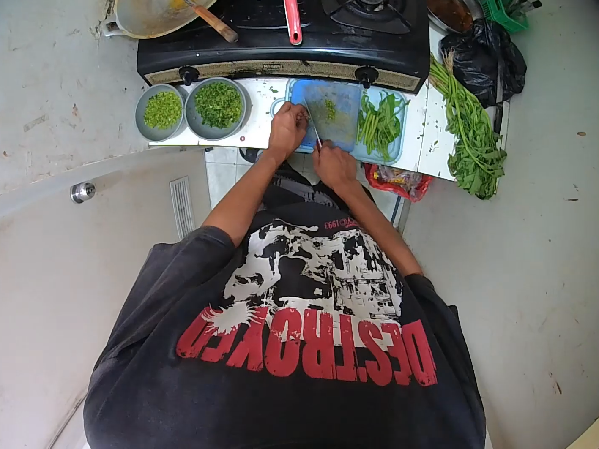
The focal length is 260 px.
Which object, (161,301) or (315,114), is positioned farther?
(315,114)

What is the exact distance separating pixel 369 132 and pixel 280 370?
0.583 meters

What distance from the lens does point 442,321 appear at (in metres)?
0.303

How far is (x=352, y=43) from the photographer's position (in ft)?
1.479

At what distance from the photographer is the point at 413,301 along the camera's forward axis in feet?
1.007

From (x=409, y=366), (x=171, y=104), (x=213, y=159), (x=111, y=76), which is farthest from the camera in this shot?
(x=213, y=159)

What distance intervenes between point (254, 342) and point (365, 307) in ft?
0.474

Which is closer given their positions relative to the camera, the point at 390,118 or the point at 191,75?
the point at 191,75

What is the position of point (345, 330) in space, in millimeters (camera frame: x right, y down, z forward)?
(50, 110, 255)

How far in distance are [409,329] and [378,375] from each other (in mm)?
86

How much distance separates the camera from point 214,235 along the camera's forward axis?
37.4 centimetres

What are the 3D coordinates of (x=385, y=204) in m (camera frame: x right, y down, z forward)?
(0.554, -0.133, 1.610)

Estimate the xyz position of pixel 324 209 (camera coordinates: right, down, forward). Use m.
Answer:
(0.043, -0.025, 0.450)

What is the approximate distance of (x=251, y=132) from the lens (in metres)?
0.646

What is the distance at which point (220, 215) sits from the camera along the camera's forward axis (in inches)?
15.94

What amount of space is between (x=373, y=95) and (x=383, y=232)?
0.368 m

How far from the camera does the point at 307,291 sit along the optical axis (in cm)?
28.9

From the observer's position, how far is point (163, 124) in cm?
62.7

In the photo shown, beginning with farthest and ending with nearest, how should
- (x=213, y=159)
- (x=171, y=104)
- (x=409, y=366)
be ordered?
(x=213, y=159)
(x=171, y=104)
(x=409, y=366)

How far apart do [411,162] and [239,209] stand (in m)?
0.480

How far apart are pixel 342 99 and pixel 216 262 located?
0.484m

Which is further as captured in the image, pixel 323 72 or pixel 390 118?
pixel 390 118

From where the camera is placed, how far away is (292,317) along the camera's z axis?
261mm
